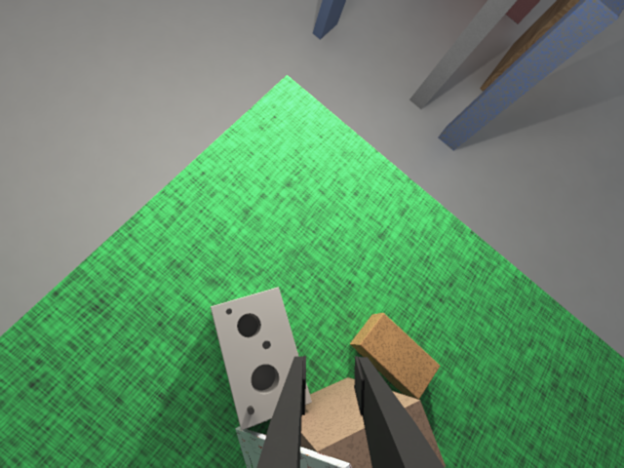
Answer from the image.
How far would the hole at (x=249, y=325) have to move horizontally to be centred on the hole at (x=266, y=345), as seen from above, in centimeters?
2.7

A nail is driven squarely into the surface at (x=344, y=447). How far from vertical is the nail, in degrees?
0

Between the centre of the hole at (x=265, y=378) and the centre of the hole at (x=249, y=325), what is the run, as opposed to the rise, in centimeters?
5.5

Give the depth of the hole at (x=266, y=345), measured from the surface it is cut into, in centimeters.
0.6

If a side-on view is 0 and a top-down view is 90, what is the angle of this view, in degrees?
69

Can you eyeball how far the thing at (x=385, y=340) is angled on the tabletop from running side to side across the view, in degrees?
41

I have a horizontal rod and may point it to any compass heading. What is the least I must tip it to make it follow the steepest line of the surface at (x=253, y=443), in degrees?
74

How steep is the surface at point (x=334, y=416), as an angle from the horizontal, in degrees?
90

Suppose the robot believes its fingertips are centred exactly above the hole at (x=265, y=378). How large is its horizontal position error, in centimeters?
2.5

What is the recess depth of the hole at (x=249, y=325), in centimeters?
3.1

